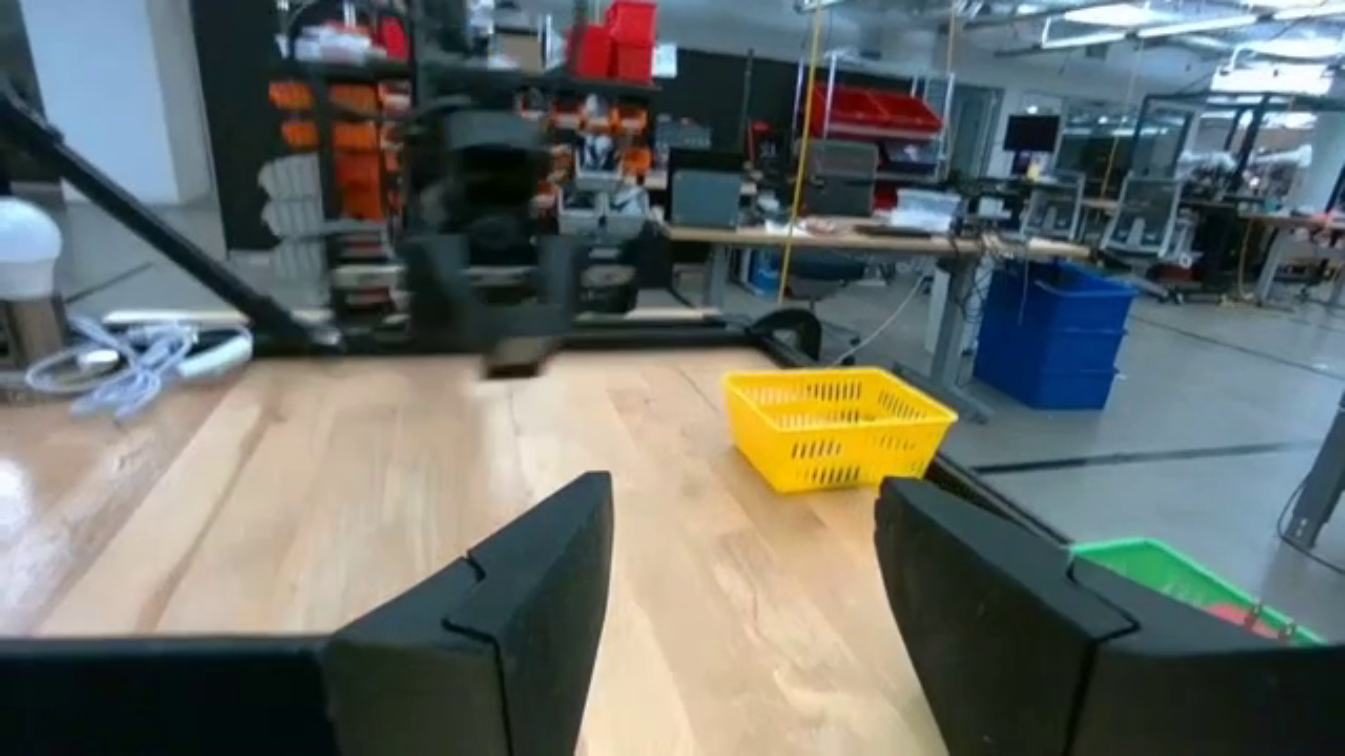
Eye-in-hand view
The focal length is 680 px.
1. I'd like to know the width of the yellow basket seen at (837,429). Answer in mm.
Approximately 162mm
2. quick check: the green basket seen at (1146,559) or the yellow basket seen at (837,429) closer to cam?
The green basket
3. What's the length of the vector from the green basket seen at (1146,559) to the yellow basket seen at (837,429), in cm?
Approximately 19.0cm
